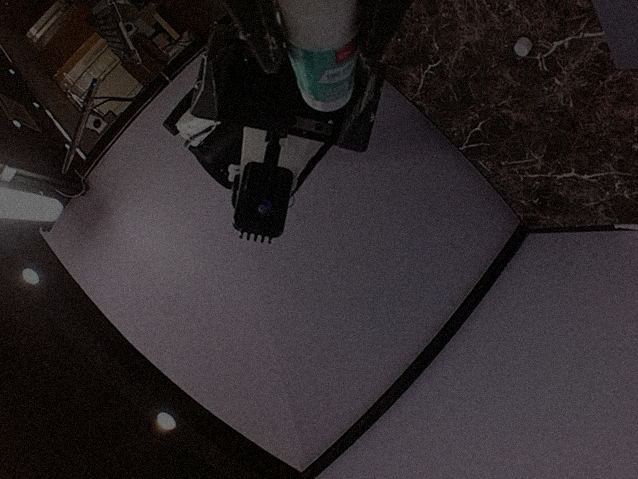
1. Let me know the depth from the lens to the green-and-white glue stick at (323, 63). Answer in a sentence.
Measured from the camera, the green-and-white glue stick at (323, 63) is 9.1 cm away.
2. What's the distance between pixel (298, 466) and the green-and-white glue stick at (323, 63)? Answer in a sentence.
The 3D distance between pixel (298, 466) and the green-and-white glue stick at (323, 63) comes to 102.1 cm.
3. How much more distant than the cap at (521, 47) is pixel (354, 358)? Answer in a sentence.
The distance from the camera to pixel (354, 358) exceeds that to the cap at (521, 47) by 45.4 cm.
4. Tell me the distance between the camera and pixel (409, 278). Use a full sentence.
The distance between the camera and pixel (409, 278) comes out to 86.8 cm.
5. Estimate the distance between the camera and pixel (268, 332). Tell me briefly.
Measured from the camera, pixel (268, 332) is 81.7 cm away.
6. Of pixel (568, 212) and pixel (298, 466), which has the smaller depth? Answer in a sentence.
Between pixel (568, 212) and pixel (298, 466), the one closer to the camera is pixel (568, 212).
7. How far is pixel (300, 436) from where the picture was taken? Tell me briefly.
The camera sees pixel (300, 436) at a depth of 82.9 cm.
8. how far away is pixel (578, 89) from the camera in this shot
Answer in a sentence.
From the look of it, pixel (578, 89) is 39.0 cm from the camera.
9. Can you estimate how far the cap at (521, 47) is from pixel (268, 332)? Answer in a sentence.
The estimated distance from the cap at (521, 47) to pixel (268, 332) is 79.4 cm.
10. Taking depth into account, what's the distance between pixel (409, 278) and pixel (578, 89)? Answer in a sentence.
In the real scene, pixel (409, 278) and pixel (578, 89) are separated by 60.7 cm, point to point.
